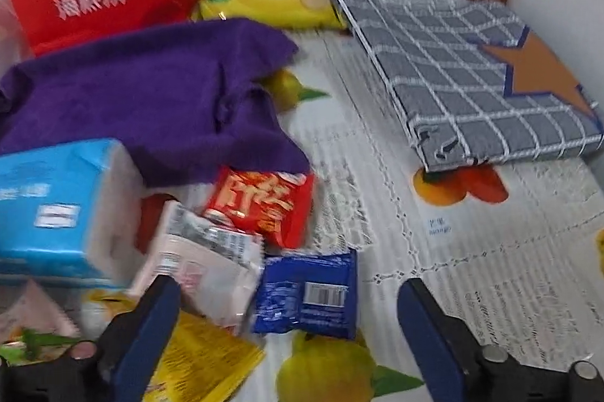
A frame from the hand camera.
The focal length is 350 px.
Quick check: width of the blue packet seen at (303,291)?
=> It measures about 5.3 cm.
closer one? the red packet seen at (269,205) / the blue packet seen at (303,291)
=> The blue packet.
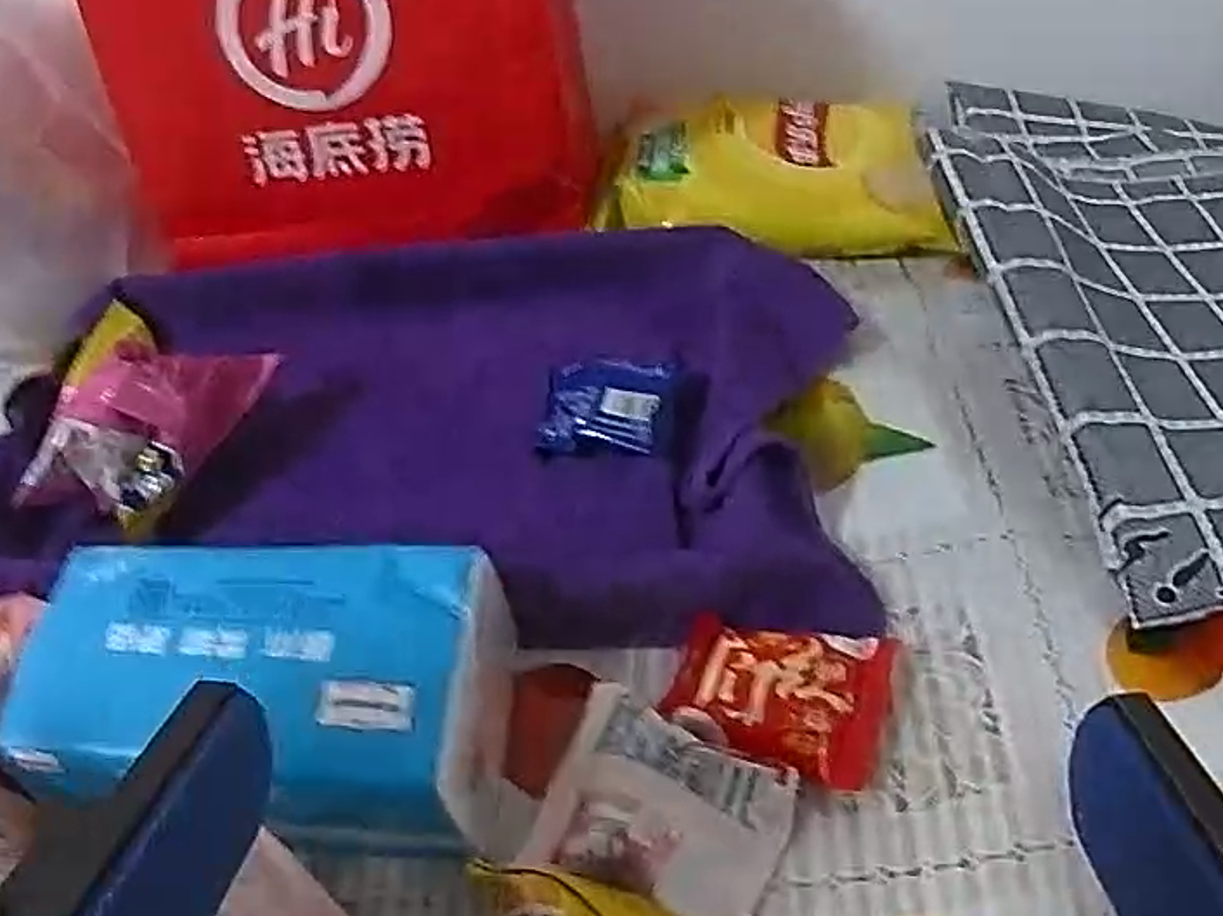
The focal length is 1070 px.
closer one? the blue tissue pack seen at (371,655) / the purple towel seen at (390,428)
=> The blue tissue pack.
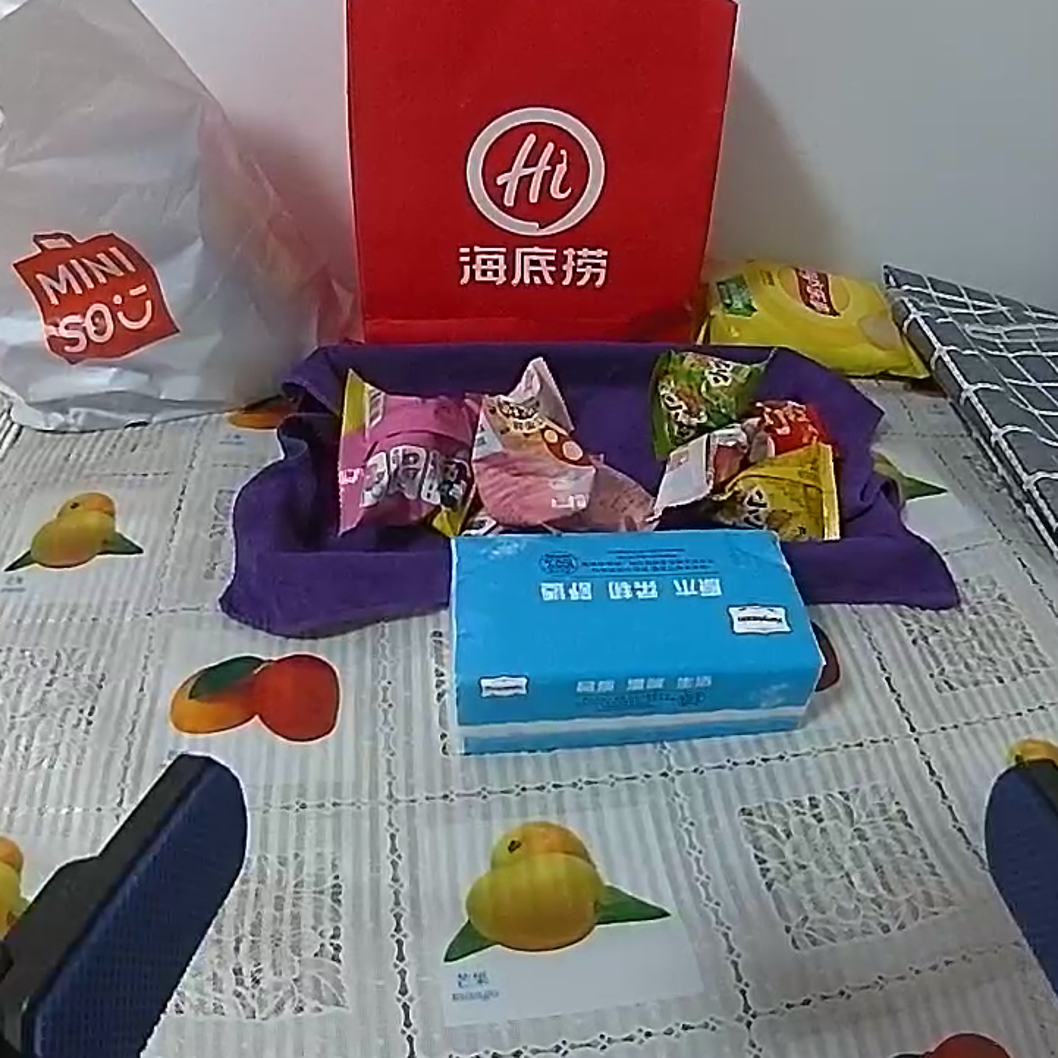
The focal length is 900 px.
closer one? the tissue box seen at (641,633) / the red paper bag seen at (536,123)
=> The tissue box.
